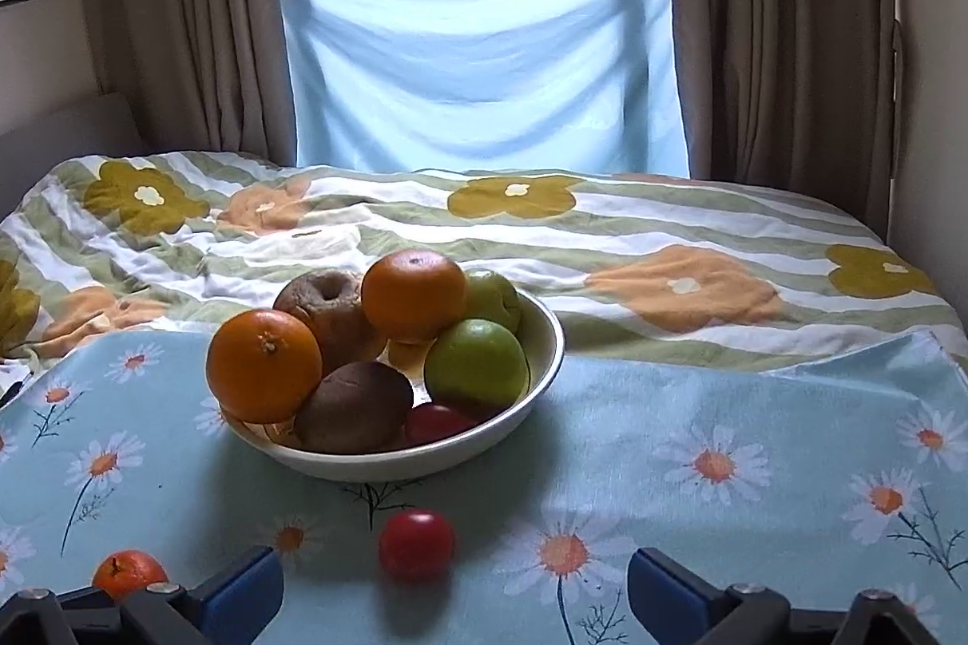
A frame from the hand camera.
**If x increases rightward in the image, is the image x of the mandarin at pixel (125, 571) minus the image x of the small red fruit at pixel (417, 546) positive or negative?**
negative

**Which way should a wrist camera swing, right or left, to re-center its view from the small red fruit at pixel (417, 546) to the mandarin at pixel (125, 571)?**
left

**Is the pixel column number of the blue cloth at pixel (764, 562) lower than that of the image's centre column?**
no

